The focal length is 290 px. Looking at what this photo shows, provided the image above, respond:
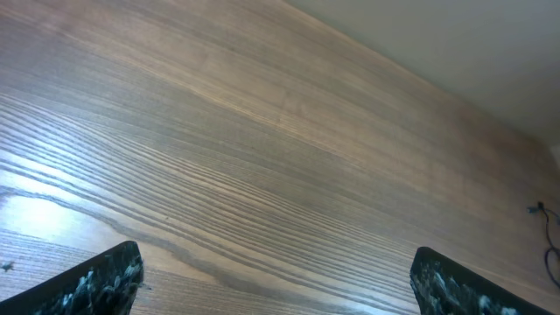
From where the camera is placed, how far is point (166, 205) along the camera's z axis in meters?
0.380

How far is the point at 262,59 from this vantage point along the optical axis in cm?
57.7

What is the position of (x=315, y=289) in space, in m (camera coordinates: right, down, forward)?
(0.050, 0.191, 0.413)

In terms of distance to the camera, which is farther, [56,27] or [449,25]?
[449,25]

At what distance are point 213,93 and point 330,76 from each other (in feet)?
0.922

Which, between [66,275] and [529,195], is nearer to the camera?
[66,275]

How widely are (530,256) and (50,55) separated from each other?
101.3cm

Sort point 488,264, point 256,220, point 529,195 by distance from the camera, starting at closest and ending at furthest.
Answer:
1. point 256,220
2. point 488,264
3. point 529,195

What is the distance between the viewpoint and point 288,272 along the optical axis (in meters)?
0.407

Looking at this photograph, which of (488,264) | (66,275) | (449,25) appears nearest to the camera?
(66,275)

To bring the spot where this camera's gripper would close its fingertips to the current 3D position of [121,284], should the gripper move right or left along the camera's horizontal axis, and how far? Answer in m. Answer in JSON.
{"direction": "left", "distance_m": 0.046}

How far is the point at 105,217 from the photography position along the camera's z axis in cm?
34.5

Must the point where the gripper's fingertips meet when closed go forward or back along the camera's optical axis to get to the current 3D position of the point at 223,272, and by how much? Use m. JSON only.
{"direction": "forward", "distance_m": 0.277}

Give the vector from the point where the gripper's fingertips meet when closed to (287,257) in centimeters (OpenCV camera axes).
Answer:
(1.1, 11.2, 32.1)

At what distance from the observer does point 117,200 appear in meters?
0.358

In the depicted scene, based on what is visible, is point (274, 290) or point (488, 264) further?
point (488, 264)

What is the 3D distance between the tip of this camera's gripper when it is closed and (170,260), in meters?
0.307

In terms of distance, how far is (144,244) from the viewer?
13.77 inches

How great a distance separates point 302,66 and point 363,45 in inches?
9.40

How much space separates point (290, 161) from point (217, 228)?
0.560 ft

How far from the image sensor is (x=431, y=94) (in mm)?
783

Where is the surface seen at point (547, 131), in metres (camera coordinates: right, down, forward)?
(0.872, -0.087, 0.919)

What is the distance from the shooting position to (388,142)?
0.621m

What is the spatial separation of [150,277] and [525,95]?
3.427ft

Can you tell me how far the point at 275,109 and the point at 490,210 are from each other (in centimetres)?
56.7

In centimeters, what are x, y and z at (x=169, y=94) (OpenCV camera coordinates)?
(-17.9, -10.2, 45.4)

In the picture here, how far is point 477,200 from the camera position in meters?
0.659
